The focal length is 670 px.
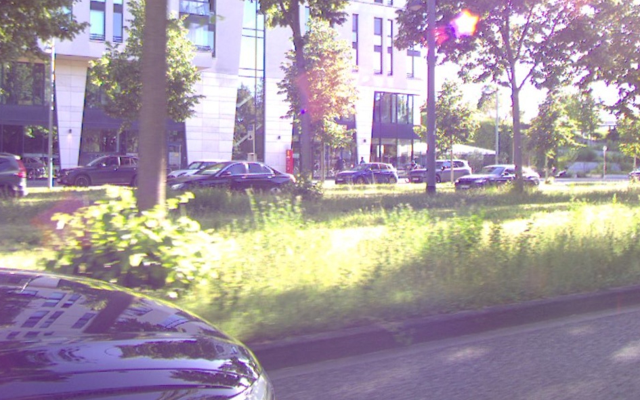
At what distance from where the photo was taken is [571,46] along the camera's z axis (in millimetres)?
32146

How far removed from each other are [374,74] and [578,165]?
31.9 metres

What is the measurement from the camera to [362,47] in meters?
54.5

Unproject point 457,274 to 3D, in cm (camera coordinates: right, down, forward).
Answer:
(131, 68, 684)

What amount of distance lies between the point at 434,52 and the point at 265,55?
25.1 meters

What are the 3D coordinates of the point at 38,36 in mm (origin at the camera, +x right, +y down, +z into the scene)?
(-7833, -4369, 17514)

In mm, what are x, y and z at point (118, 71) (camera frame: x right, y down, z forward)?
(-8744, -5342, 27843)

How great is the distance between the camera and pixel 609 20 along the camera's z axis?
3037 cm

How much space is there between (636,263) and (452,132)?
3398 centimetres

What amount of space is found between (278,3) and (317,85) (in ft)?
48.3

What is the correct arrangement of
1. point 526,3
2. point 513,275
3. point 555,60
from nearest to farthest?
point 513,275 < point 526,3 < point 555,60

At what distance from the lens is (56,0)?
15738mm

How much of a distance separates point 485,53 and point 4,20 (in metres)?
17.8

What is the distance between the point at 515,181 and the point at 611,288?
1975 cm

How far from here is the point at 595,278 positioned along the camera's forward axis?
24.1ft

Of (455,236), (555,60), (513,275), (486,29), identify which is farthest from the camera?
(555,60)

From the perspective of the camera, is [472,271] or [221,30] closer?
[472,271]

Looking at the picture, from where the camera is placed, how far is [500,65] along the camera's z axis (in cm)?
2998

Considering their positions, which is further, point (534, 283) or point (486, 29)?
point (486, 29)

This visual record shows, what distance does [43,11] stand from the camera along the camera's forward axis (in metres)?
16.1

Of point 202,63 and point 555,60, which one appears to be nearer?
point 555,60

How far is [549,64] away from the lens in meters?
28.2

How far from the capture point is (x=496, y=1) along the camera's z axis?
23.8 metres
